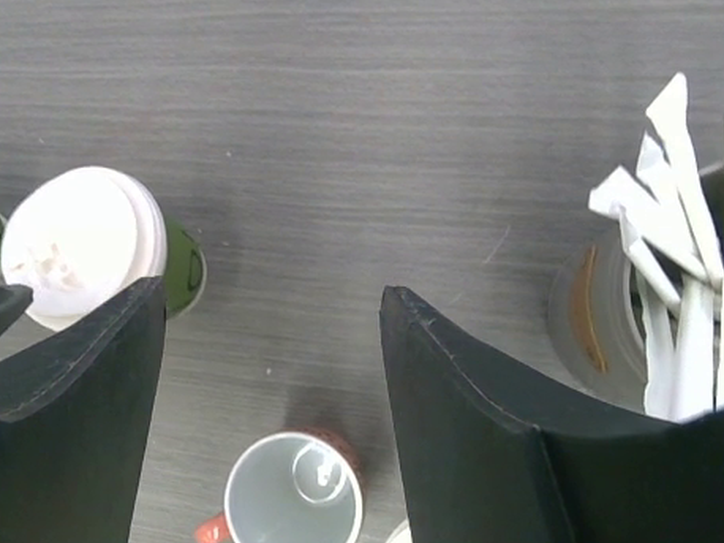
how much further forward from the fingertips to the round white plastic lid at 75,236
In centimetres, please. It's 11.9 cm.
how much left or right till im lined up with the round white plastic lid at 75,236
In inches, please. 4.1 in left, roughly.
